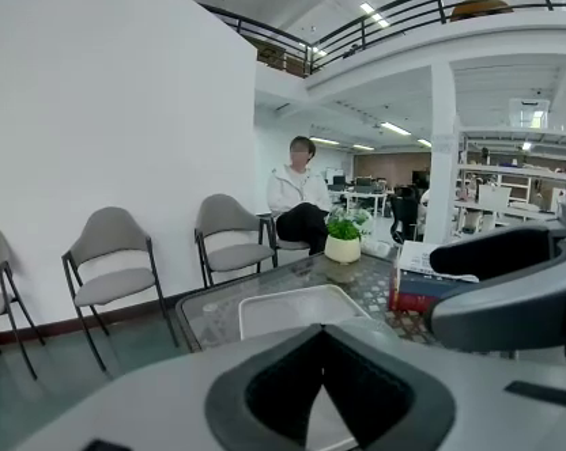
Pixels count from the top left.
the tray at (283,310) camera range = 0.40m
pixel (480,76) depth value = 1.67m
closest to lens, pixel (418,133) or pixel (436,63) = pixel (436,63)
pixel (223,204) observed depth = 1.53m
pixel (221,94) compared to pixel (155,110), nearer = pixel (155,110)
